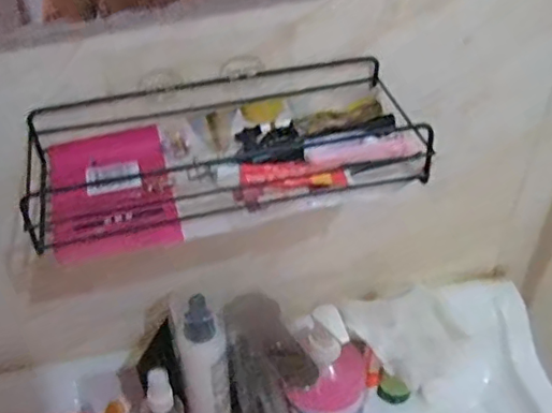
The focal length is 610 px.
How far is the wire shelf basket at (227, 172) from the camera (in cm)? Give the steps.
Edges: (20, 198), (434, 130)
True size ≈ 30.2 cm
Apparent size = √((434 - 20)² + (198 - 130)²) = 420 px
Distance = focal length × true size / apparent size = 610 × 30.2 / 420 = 43.9 cm
